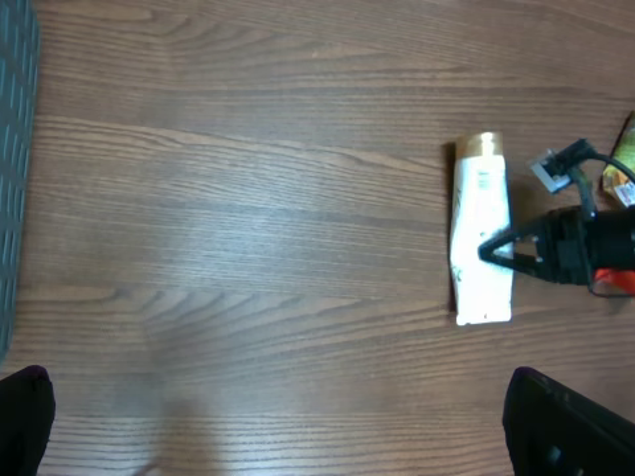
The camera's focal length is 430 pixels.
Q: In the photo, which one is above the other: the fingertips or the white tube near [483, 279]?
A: The white tube near [483, 279].
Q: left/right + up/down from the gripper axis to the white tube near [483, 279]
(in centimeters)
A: Right: 23.1 cm, then down: 17.4 cm.
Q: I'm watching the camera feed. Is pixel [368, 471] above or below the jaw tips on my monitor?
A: Below.
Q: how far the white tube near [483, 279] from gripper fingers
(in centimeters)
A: 44.0 cm.
